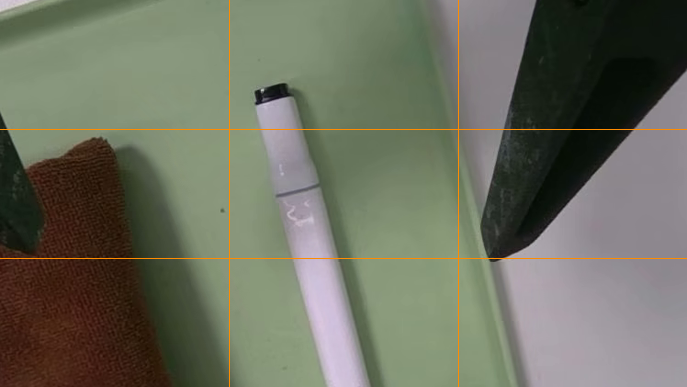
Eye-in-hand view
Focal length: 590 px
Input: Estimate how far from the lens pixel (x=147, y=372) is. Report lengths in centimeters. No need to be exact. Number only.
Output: 19
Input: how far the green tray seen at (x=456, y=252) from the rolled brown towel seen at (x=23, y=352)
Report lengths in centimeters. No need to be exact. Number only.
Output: 15
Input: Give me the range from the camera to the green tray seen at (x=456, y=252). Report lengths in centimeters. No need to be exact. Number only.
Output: 22
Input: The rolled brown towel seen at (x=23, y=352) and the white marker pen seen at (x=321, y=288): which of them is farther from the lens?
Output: white marker pen
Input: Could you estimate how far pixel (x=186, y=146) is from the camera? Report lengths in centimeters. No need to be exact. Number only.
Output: 21
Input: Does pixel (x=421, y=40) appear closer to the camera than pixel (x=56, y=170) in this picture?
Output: No
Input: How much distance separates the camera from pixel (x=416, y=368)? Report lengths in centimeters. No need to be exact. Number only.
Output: 22
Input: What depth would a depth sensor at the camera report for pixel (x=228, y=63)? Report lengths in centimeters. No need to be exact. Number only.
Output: 21
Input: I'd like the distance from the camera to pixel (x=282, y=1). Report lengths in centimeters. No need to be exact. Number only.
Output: 21
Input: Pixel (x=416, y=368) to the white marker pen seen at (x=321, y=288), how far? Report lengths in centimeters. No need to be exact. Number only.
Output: 5
